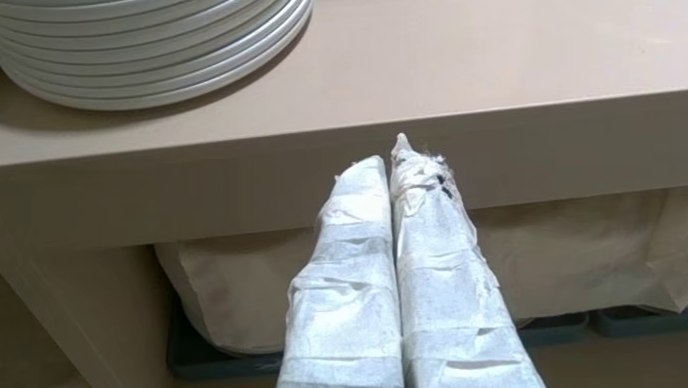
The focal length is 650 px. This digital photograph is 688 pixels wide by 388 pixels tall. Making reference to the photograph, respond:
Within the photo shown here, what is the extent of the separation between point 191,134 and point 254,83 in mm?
62

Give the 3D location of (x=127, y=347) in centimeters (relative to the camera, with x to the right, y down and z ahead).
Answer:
(-23.5, 16.7, 68.1)

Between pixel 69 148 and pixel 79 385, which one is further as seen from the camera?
pixel 79 385

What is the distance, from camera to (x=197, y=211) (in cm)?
45.6

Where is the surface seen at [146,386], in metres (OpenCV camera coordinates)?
(-0.230, 0.224, 0.729)

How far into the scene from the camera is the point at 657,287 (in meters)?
0.733

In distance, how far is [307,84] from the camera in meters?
0.433

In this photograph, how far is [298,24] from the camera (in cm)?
45.6

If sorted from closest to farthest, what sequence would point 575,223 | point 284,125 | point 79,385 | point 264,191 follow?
point 284,125 < point 264,191 < point 575,223 < point 79,385

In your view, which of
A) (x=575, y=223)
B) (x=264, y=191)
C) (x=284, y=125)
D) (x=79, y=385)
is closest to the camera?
(x=284, y=125)

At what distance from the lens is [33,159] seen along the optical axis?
40.3cm

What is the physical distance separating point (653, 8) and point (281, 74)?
0.276 metres

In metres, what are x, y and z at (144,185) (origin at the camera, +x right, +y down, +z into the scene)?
(-0.135, -0.005, 0.429)

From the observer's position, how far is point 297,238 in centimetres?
66.0

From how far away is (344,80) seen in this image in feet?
1.423

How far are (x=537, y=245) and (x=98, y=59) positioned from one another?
1.574ft

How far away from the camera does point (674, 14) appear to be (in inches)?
18.10

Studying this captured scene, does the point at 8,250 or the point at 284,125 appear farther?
the point at 8,250

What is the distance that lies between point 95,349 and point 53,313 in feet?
0.222

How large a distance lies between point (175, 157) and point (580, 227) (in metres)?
0.448

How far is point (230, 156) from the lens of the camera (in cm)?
41.1

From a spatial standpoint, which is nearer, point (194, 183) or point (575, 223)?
point (194, 183)

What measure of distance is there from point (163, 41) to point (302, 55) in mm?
106
